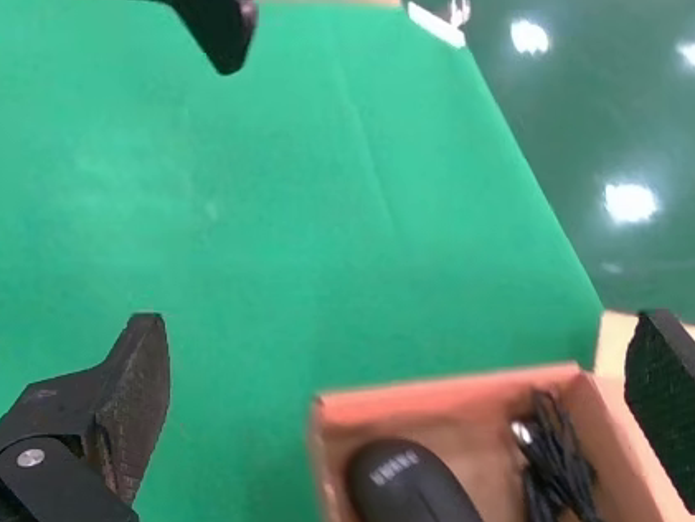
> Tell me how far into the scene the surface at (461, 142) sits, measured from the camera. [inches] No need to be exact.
26 inches
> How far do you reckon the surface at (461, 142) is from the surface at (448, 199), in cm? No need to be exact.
8 centimetres
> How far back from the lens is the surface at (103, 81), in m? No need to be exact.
0.63 metres
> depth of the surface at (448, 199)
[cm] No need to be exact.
60 centimetres
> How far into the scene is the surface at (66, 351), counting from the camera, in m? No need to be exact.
0.45 metres
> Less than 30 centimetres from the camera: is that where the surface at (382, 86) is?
no
